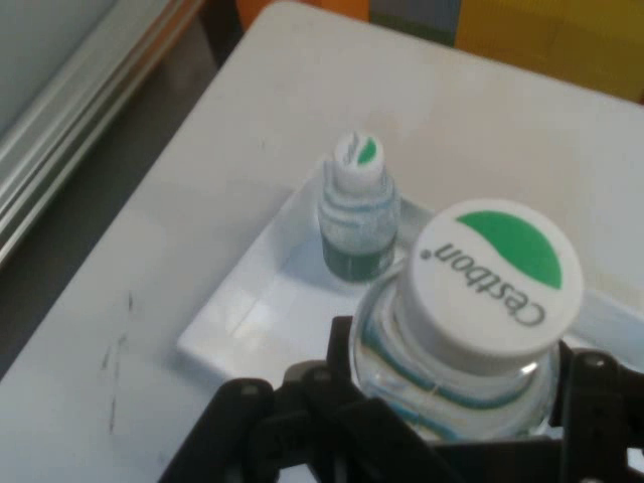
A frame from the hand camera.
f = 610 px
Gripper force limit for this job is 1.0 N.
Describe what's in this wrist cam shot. A black gripper is at a clear bottle with a white and green cap, with another similar bottle standing on a white tray on a light tabletop.
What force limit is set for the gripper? The gripper force limit is 1.0 N.
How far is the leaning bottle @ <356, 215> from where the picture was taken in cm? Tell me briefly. The distance between the lens and the leaning bottle @ <356, 215> is 42.2 cm.
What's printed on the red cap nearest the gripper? That cap is white with a green patch, not red, and it reads Cestbon.
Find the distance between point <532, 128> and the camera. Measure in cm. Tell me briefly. The distance from the camera to point <532, 128> is 61.9 cm.
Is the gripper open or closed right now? It's partly open, with its fingers around a bottle.
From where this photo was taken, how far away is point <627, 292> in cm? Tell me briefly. Point <627, 292> sits 53.6 cm from the camera.
